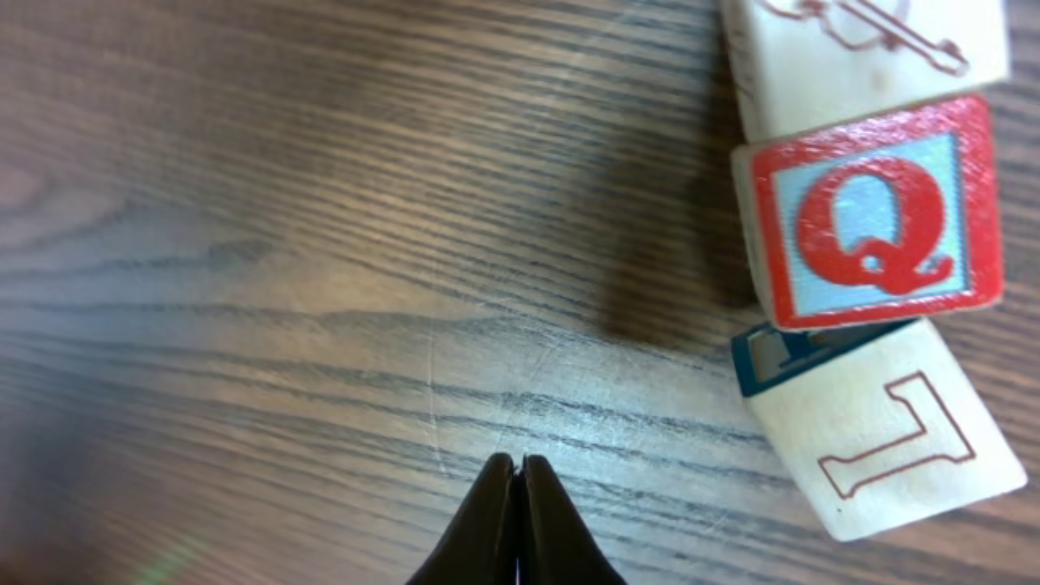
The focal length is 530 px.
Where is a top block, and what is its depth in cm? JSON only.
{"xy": [839, 59], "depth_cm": 7.2}
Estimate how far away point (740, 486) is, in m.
0.123
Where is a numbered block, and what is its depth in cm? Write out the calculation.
Location: (862, 398)
Edges: (786, 469), (956, 364)
Size in the image = √((956 − 786)² + (469 − 364)²) = 200 px
Actual size ≈ 3.0 cm
Depth = focal length × actual size ÷ size in the image = 530 × 3.0 ÷ 200 = 8.0 cm
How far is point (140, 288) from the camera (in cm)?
16.6
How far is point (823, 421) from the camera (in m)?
0.085
